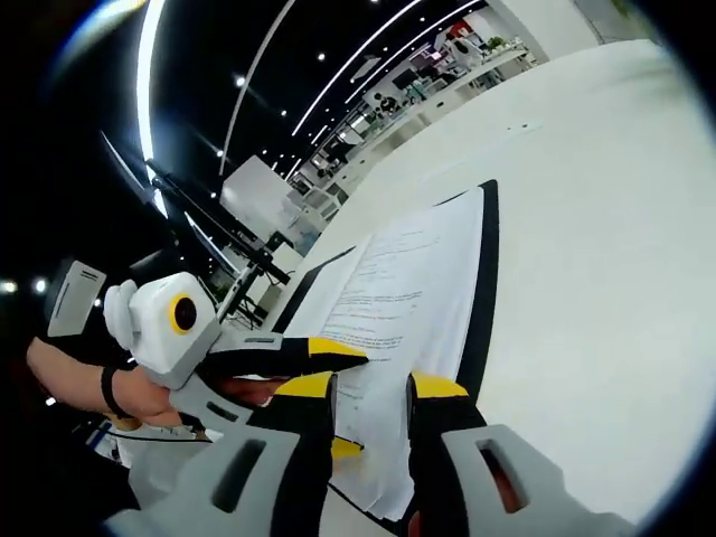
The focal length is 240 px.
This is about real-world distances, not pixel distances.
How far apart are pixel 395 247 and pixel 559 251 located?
0.19m

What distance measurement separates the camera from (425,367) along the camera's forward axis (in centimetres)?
13.7

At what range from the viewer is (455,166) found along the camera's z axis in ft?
1.09

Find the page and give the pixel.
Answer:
(403, 291)

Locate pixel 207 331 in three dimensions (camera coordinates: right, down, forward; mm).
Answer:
(-121, 44, 146)

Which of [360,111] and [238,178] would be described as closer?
[238,178]

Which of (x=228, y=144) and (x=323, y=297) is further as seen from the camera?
(x=228, y=144)

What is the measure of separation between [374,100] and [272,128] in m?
2.54

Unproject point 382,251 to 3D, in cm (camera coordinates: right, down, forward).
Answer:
(1.9, -2.9, 30.4)

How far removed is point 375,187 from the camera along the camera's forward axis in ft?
2.21

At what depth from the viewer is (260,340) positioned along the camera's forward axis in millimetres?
177

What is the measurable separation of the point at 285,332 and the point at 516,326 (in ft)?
1.27

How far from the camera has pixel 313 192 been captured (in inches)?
128.62

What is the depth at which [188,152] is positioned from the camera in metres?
2.62

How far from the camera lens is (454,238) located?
208mm

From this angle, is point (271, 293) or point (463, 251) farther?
point (271, 293)

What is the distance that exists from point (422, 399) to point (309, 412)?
0.04 m

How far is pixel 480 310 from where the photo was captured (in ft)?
0.47
